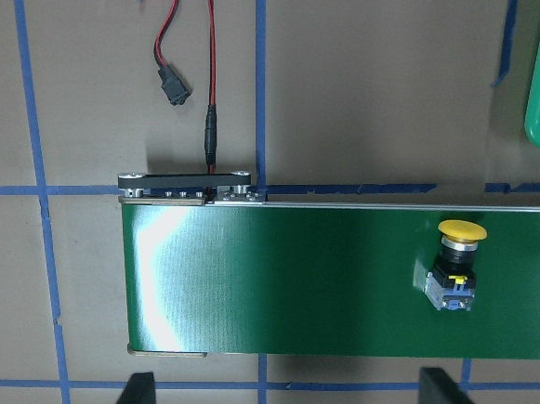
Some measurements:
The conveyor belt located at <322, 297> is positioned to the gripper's right.
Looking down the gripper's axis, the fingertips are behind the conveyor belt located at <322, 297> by 0.250m.
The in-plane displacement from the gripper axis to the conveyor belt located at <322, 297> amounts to 0.055m to the right and 0.041m down.
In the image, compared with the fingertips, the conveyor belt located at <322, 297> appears higher.
